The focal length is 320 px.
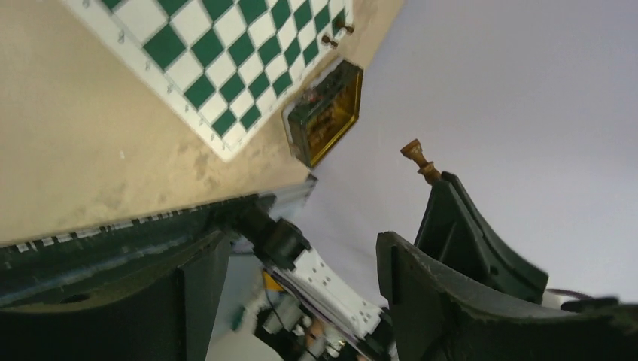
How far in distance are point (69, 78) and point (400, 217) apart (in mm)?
695

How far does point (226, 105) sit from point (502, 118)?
57.3 cm

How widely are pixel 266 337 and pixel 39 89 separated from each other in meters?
1.535

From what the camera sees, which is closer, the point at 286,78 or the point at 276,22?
the point at 276,22

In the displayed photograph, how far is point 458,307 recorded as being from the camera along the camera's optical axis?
0.220ft

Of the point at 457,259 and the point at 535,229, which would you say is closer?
the point at 457,259

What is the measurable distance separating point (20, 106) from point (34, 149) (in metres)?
0.041

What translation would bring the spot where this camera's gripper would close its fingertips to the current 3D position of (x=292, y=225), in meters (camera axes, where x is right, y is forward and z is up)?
(-0.051, 0.450, -0.052)

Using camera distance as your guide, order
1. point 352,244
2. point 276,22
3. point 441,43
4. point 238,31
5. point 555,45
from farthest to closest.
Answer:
point 352,244 > point 441,43 > point 555,45 > point 276,22 > point 238,31

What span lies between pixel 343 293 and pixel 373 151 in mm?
376

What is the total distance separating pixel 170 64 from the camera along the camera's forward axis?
1.079 ft

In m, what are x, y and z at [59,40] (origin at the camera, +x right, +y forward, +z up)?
(-0.200, 0.242, 0.108)

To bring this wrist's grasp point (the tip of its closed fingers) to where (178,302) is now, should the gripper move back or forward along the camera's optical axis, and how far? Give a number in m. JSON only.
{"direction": "back", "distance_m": 0.055}

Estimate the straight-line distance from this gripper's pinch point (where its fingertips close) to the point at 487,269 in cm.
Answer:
17.1

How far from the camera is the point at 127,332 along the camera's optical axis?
0.069m

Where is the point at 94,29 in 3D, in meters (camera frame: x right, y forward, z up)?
(-0.184, 0.256, 0.123)

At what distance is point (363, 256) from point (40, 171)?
705 mm

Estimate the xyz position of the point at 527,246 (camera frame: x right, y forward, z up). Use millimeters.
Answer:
(436, 685, -134)

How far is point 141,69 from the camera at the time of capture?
307mm

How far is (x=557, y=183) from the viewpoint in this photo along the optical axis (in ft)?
2.139

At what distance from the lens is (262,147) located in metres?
0.576

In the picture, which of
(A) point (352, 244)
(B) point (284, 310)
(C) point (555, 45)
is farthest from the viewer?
(B) point (284, 310)

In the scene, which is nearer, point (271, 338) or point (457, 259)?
point (457, 259)

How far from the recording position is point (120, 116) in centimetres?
31.9

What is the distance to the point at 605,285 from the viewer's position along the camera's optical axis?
630 millimetres

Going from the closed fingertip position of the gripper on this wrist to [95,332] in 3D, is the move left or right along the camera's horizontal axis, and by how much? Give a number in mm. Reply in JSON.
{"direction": "left", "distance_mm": 35}

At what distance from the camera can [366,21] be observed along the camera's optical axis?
62.0 centimetres
